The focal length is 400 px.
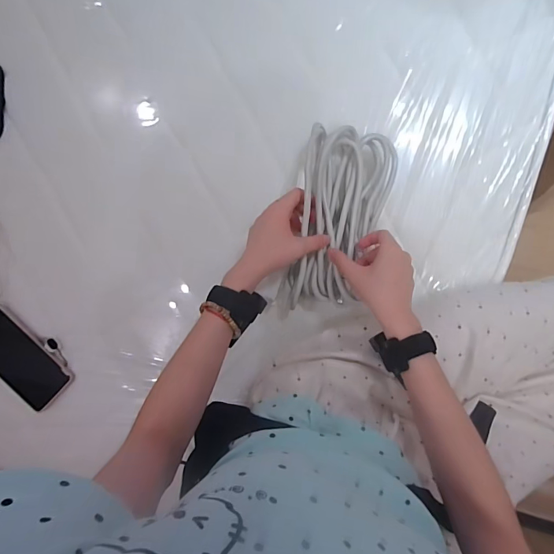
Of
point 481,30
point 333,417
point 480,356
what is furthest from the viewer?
point 481,30

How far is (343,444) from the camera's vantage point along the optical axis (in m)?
0.368

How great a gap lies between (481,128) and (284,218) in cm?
31.3

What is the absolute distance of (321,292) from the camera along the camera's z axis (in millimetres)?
517

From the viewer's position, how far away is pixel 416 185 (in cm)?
54.3

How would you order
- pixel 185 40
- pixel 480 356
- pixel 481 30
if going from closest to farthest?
pixel 480 356, pixel 481 30, pixel 185 40

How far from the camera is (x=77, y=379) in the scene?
0.617 m

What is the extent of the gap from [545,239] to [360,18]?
0.757 meters

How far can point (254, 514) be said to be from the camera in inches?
8.32

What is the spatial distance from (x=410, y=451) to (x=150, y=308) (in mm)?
401

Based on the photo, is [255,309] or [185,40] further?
[185,40]

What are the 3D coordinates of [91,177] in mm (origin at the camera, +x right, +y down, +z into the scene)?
(-273, -146, 600)

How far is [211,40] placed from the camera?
0.585 m

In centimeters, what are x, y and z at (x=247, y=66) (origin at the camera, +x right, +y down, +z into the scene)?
(-4.1, -29.9, 57.2)

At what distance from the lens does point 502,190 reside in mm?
533

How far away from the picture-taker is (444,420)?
0.359 m

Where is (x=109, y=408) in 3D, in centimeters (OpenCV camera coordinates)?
(-25.1, 19.8, 60.0)

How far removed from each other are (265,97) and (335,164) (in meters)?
0.155

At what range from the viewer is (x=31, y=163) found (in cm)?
62.9

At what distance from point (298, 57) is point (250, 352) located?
0.425 metres

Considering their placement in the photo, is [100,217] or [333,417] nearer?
[333,417]

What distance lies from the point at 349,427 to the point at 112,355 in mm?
382

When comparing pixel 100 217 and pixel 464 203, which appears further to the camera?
pixel 100 217
